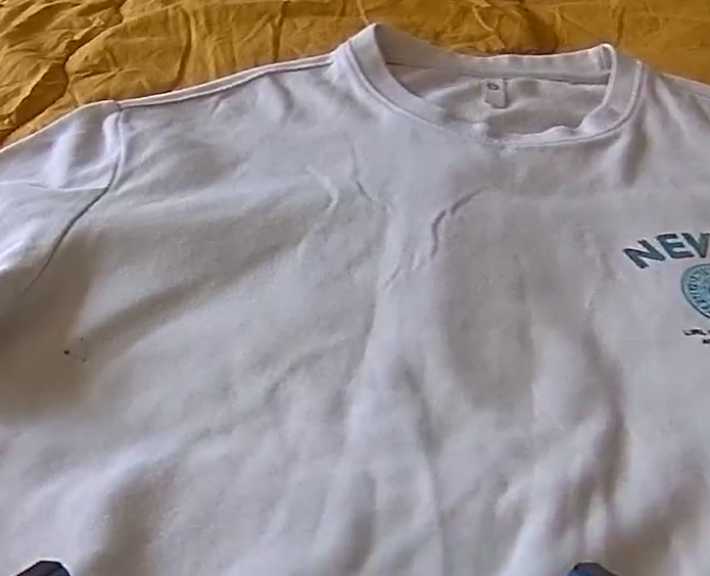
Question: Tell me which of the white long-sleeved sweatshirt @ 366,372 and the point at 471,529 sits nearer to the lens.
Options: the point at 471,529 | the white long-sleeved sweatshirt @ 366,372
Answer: the point at 471,529

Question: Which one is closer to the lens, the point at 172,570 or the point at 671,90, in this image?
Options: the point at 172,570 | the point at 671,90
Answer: the point at 172,570

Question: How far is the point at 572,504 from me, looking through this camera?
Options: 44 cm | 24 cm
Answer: 24 cm

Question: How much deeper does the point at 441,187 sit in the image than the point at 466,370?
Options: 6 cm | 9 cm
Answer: 9 cm

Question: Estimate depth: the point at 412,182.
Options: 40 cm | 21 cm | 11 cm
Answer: 40 cm

